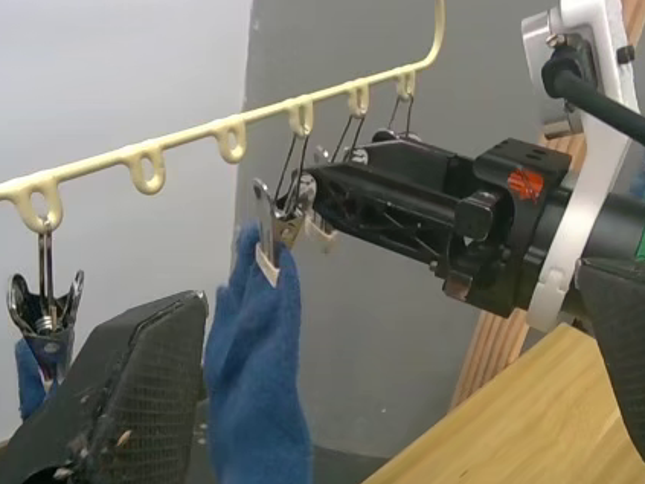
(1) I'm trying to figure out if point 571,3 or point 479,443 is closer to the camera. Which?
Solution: Point 571,3 is nearer.
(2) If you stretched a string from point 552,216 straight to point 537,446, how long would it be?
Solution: It's about 29.8 centimetres.
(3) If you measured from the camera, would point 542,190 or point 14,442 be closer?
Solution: Pretty sure it's point 14,442.
